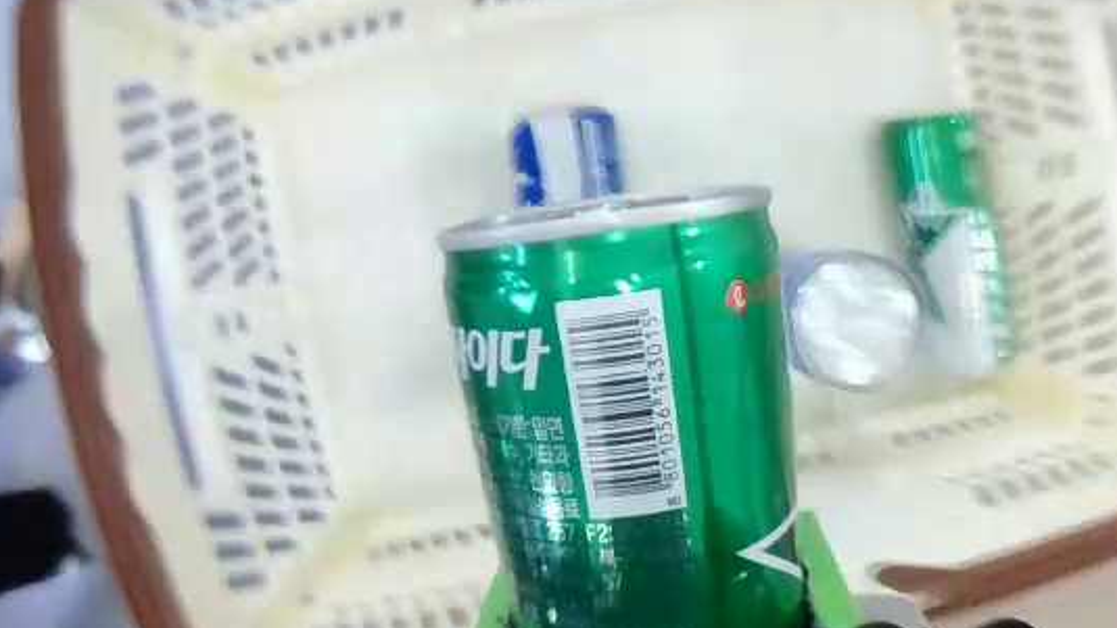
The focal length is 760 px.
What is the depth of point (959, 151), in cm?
33.0
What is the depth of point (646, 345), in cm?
9.8
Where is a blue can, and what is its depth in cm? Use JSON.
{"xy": [566, 155], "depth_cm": 32.4}
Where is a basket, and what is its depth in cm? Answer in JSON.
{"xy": [220, 478], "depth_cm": 25.4}
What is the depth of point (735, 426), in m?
0.104
